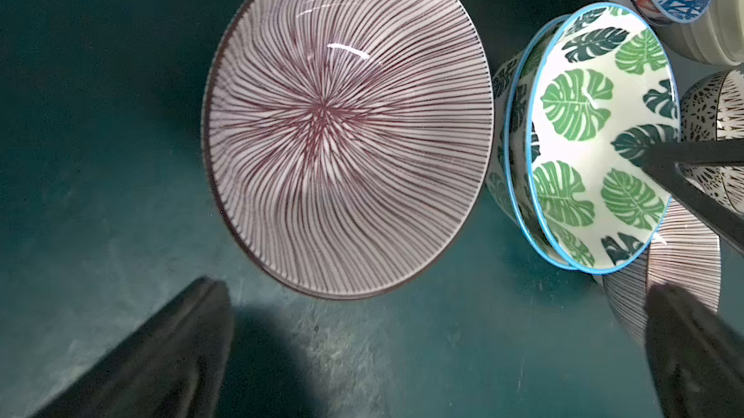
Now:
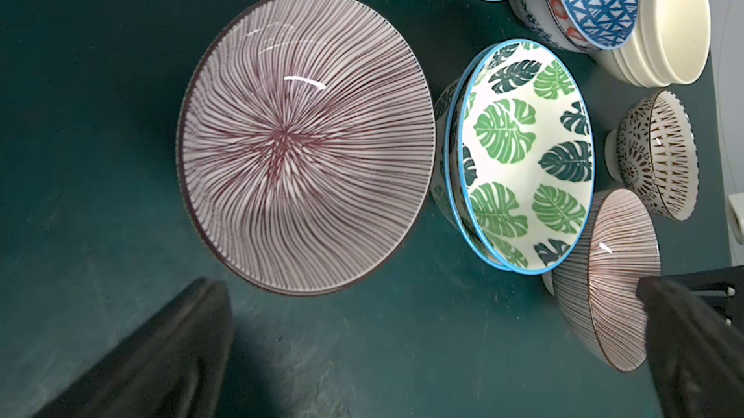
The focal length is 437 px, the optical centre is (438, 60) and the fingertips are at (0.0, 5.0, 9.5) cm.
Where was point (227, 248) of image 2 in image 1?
[259, 235]
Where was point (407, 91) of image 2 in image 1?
[461, 65]
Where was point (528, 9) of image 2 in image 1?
out of view
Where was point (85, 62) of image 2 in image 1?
[101, 20]
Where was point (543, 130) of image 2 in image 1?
[620, 107]
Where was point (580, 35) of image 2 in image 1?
[652, 5]
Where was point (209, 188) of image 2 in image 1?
[240, 169]
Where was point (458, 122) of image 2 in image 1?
[525, 97]
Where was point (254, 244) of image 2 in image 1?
[289, 231]
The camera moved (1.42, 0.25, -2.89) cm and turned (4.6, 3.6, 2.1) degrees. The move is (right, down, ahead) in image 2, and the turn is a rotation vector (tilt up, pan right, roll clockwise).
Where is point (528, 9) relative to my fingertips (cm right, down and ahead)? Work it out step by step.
In image 1: out of view, so can't triangulate
Depth by eye ≈ 32.1 cm
Right of the camera ≈ 6.6 cm
Down from the camera ≈ -3.5 cm
From the fingertips = (right, down, depth) - fingertips = (6.6, -3.5, 32.1) - (0.0, 5.0, 9.5) = (6.6, -8.5, 22.6) cm
If I closed now, would that point be between the fingertips? no
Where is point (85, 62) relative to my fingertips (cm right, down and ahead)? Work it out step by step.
In image 1: (101, 20)
Lens distortion: small
Corrected for the turn = (101, 20) rotated by (-4.6, -3.6, -2.1) degrees = (55, 68)
Parallax in x = 55 - 85 = -30 px
Pixels from centre = 55 - 438 = -383 px
Depth = (focal length · move right - pixels from centre · move ahead) / parallax = (437 · 1.42 - (-383) · (-2.89)) / (-30) = (620.54 - 1106.87) / (-30) = -486.33 / (-30) = 16.2 cm
Right of the camera = (x - centre x) · depth / focal length = (85 - 438) · 16.2 / 437 = -13.1 cm
Down from the camera = (y - centre y) · depth / focal length = (62 - 60) · 16.2 / 437 = 0.1 cm
From the fingertips = (right, down, depth) - fingertips = (-13.1, 0.1, 16.2) - (0.0, 5.0, 9.5) = (-13.1, -4.9, 6.7) cm
If I closed now, would that point be between the fingertips? no
